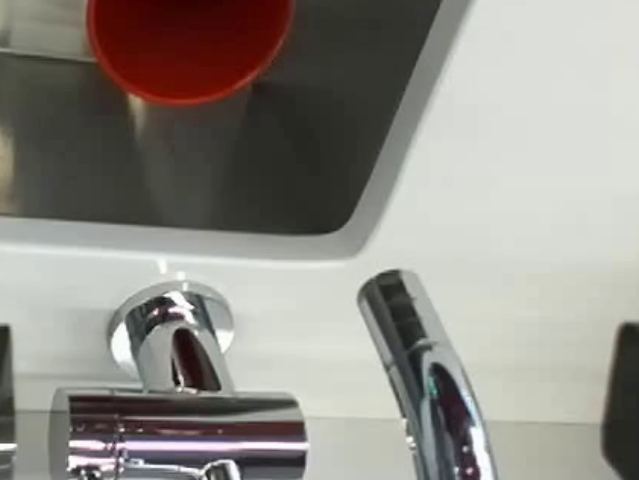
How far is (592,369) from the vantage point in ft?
2.03

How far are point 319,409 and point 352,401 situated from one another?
0.68 inches

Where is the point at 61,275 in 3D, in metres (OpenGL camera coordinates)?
(-0.105, -0.015, -0.443)

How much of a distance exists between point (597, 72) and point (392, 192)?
9.3 centimetres

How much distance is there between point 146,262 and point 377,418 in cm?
18.3

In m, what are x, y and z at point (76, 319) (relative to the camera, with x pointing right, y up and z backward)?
(-0.102, -0.034, -0.462)

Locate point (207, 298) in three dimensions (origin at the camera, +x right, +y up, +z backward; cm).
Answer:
(-4.9, -2.5, -47.9)

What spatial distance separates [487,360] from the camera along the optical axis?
586mm

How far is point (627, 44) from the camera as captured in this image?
47.1 centimetres

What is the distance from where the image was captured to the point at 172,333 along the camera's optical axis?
18.07 inches

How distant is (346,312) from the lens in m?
0.52

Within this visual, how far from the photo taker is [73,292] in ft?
1.48

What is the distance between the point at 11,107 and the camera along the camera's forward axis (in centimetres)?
51.7

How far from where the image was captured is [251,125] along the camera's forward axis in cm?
57.7

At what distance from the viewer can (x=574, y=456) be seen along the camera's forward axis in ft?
2.03
